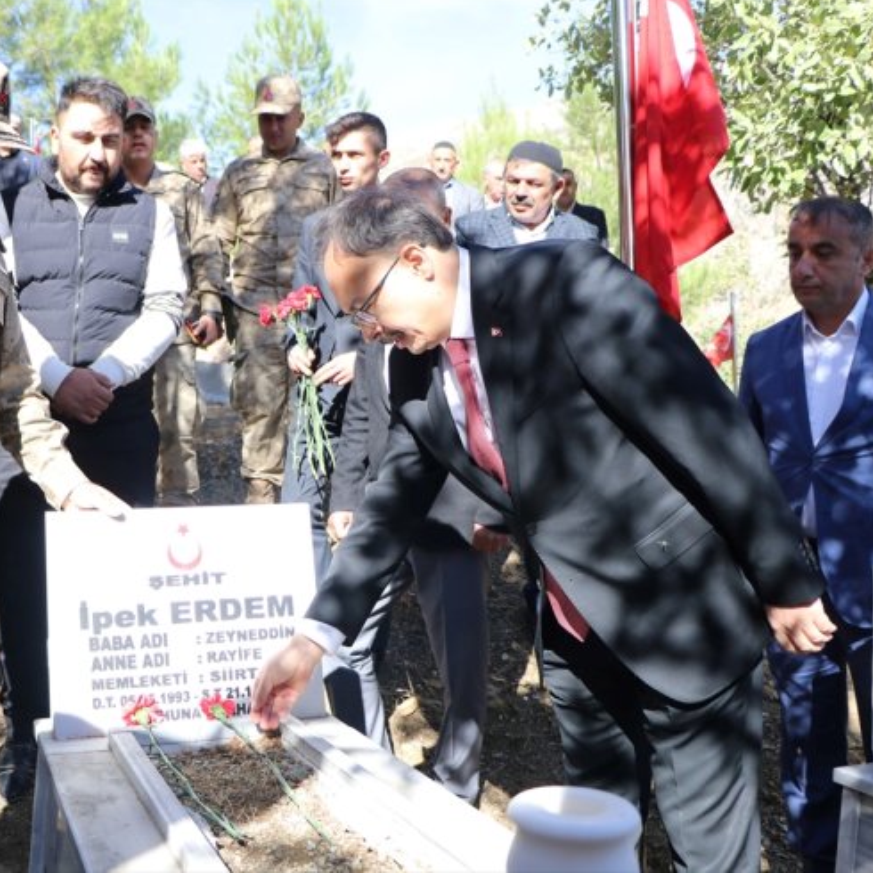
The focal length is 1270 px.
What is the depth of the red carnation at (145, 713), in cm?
331.9
